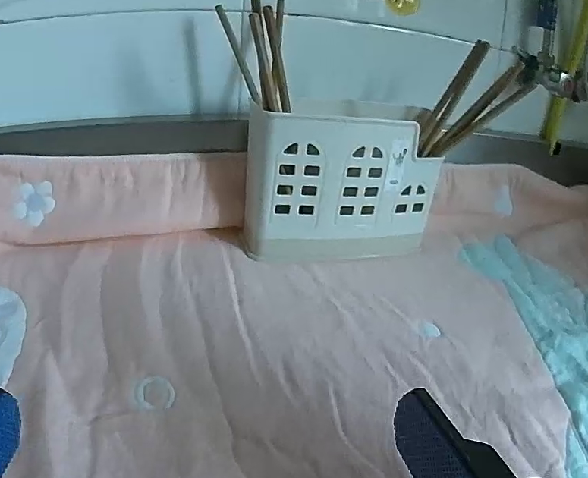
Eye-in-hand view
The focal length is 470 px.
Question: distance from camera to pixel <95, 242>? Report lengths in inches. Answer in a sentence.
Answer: Seen from the camera, pixel <95, 242> lies at a depth of 16.8 in.

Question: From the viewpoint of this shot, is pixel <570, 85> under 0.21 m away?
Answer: no

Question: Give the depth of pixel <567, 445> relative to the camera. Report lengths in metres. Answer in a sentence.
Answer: From the lens, pixel <567, 445> is about 0.277 m away.

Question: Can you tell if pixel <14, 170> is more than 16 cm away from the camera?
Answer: yes

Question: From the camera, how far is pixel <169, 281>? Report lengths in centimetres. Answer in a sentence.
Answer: In camera coordinates, pixel <169, 281> has a depth of 39.2 cm.

